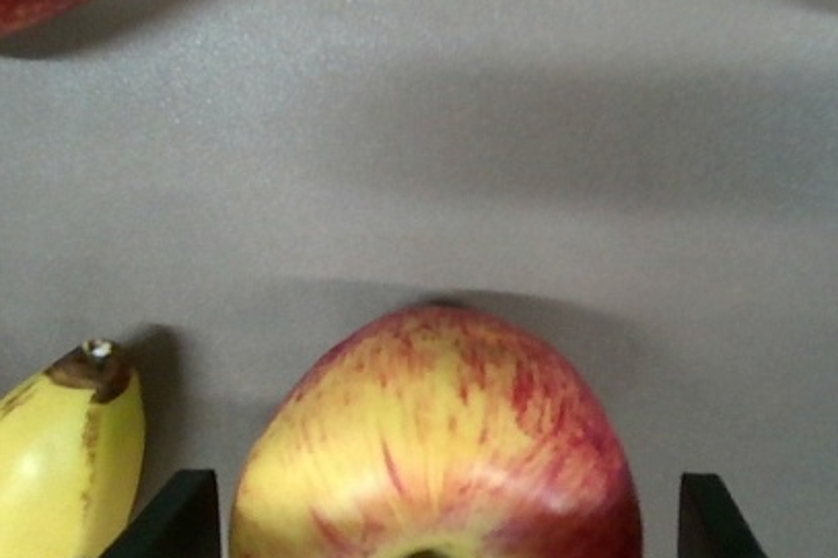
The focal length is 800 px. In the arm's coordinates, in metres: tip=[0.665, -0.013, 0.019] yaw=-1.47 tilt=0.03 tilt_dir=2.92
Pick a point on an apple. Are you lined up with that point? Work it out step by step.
Apple: pixel (433, 515)
Where the gripper would land: (448, 518)
Gap right in the picture ≈ 0.001 m
Gap up in the picture ≈ 0.024 m
Picture right, in the arm's axes = (cos(yaw), sin(yaw)) = (cos(-1.47), sin(-1.47)) = (0.101, -0.995)
Picture up, in the arm's axes = (-sin(yaw), cos(yaw)) = (0.995, 0.101)
Move = gap right × picture right + gap up × picture up = 0.001 × (0.101, -0.995) + 0.024 × (0.995, 0.101) = (0.024, 0.001) m
Target = tip + move = (0.665, -0.013) + (0.024, 0.001) = (0.689, -0.012) m
Distance to move = √(0.024² + 0.001²) = 0.024 m
Lined up (within 0.02 m)? 0.024 ≥ 0.02, so no
